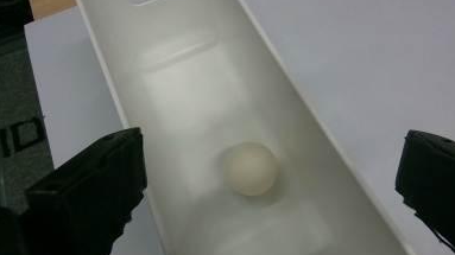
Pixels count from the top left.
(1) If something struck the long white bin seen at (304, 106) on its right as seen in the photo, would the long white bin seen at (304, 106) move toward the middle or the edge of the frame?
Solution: the middle
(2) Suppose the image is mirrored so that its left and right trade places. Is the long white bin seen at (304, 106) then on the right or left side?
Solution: left
